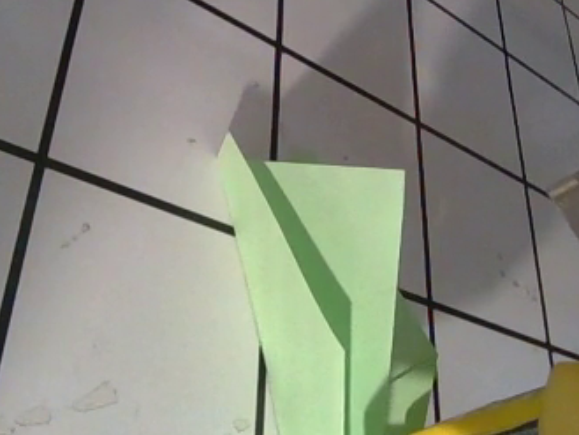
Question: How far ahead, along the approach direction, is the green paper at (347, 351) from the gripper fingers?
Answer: Approx. 107 mm.

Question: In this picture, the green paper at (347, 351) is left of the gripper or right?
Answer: Right, I think.

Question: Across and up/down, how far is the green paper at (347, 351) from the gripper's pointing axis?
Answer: Move 42 mm right and 91 mm down.

